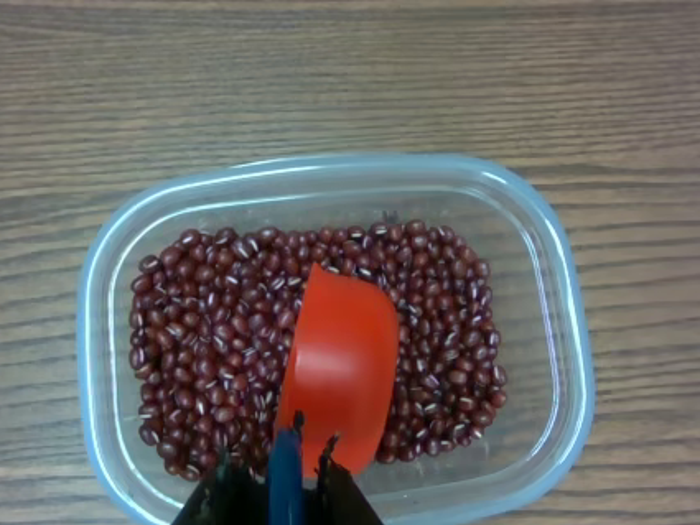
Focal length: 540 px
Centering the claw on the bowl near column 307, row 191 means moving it zero centimetres to the right and three centimetres up.
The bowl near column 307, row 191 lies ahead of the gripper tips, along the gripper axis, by ten centimetres.
